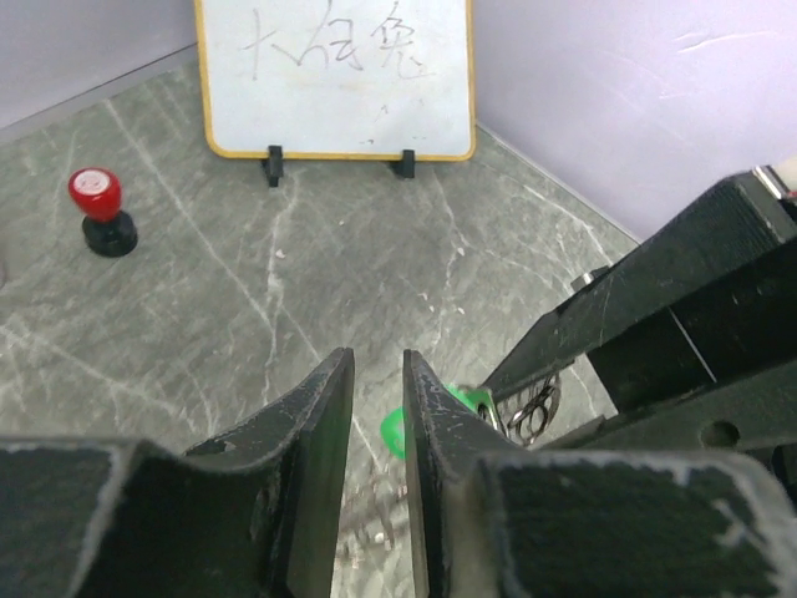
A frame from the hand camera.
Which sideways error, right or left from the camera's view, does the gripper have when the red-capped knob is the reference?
right
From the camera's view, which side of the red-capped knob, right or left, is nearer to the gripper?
right
